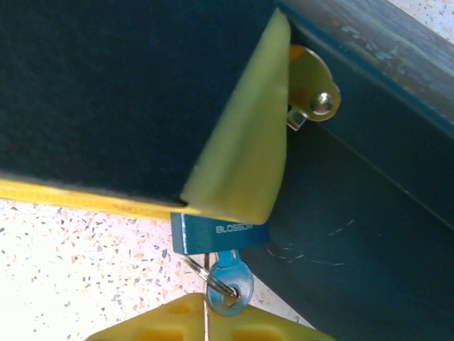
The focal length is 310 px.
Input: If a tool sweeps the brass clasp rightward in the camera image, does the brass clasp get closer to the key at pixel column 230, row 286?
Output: no
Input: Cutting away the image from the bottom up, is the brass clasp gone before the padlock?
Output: no
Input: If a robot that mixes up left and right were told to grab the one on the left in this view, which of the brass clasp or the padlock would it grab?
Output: the brass clasp
